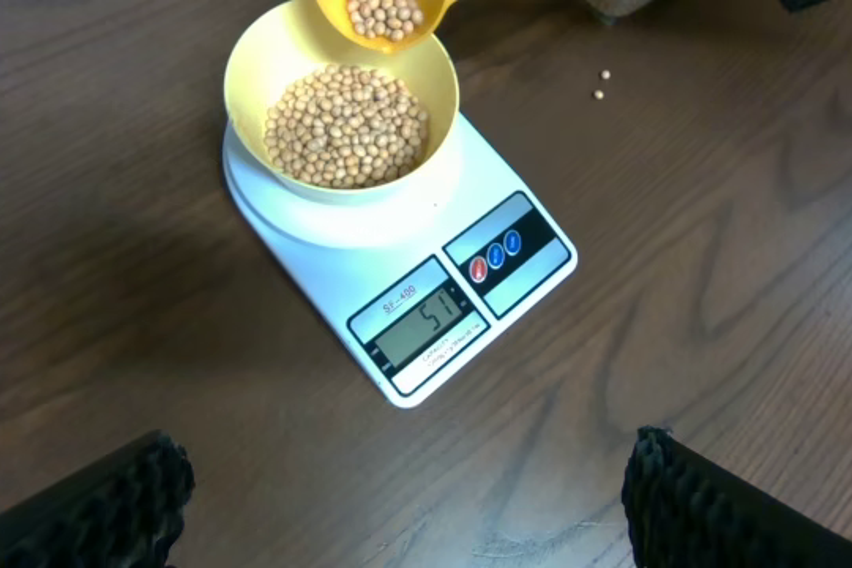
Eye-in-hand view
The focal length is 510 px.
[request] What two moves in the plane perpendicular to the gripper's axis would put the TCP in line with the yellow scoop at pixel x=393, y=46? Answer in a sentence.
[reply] In the gripper's own frame, pointing the fingers straight at the yellow scoop at pixel x=393, y=46 calls for a shift of 0.010 m left and 0.067 m up.
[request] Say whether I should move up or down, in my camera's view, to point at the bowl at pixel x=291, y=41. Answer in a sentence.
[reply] It has to go up to point at the bowl at pixel x=291, y=41.
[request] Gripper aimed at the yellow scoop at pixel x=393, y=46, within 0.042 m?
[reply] no
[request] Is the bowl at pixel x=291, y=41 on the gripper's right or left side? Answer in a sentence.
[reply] For the bowl at pixel x=291, y=41, it's left.
